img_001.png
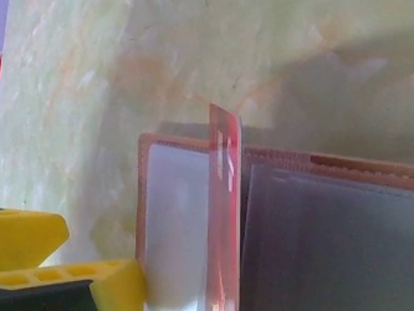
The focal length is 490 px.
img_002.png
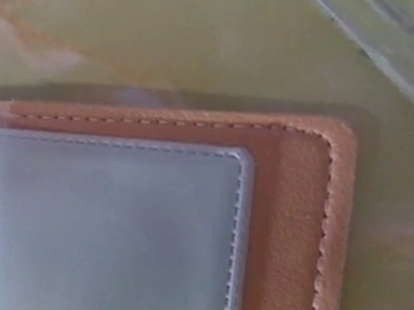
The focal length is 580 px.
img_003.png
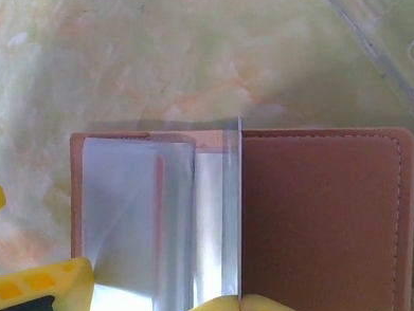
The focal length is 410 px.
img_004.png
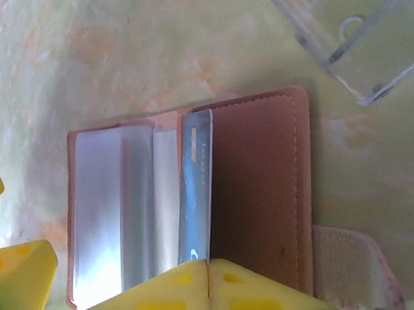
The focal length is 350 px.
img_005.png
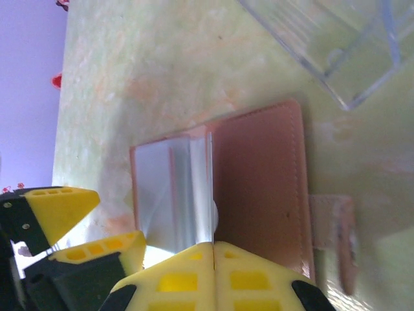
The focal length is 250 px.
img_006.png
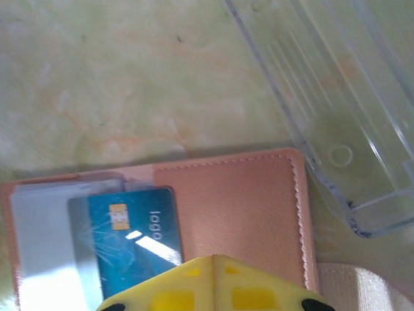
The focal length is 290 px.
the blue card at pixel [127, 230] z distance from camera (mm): 122
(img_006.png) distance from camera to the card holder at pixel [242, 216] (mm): 111
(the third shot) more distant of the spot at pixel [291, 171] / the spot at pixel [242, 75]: spot at pixel [242, 75]
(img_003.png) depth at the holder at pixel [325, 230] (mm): 116
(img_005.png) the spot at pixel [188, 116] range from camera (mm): 175
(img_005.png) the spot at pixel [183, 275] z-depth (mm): 71
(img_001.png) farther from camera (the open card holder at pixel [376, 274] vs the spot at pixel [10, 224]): spot at pixel [10, 224]
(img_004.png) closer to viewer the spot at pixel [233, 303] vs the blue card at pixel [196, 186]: spot at pixel [233, 303]
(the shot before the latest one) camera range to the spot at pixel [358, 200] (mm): 92
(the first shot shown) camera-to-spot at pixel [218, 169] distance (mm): 152
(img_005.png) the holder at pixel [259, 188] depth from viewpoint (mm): 121
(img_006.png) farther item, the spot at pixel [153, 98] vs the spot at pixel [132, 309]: spot at pixel [153, 98]
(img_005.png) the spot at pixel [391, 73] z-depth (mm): 87
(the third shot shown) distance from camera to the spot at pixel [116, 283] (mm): 179
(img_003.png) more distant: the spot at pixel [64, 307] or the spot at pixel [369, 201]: spot at pixel [64, 307]
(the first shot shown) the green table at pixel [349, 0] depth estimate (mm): 126
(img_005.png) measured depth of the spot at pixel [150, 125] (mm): 215
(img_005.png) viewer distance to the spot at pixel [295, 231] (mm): 107
